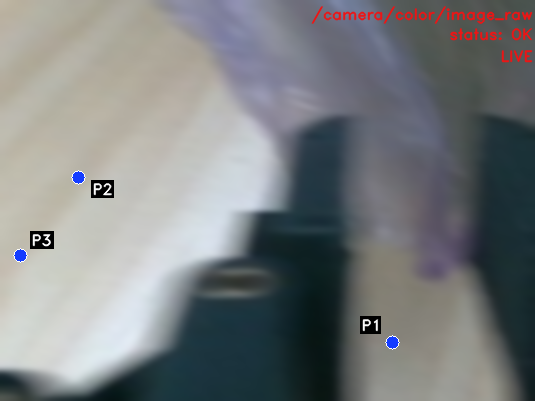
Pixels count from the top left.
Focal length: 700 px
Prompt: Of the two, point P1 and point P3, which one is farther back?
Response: That's point P3.

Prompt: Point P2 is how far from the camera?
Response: Its depth is about 23.4 cm.

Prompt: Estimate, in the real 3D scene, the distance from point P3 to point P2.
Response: Roughly 2.9 cm in a straight line.

